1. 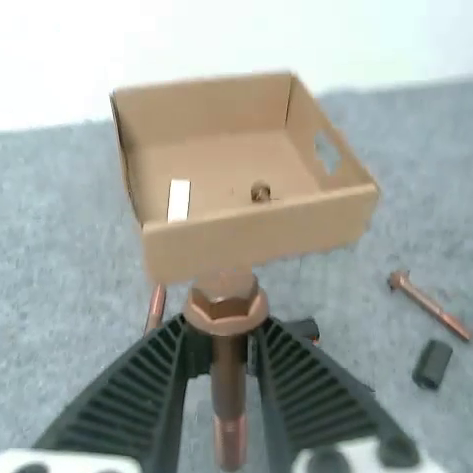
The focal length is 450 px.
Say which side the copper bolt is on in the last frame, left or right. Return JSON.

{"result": "right"}

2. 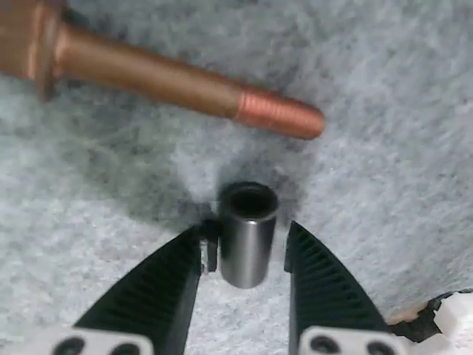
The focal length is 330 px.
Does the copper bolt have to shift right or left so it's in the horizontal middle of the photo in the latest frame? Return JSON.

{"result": "right"}

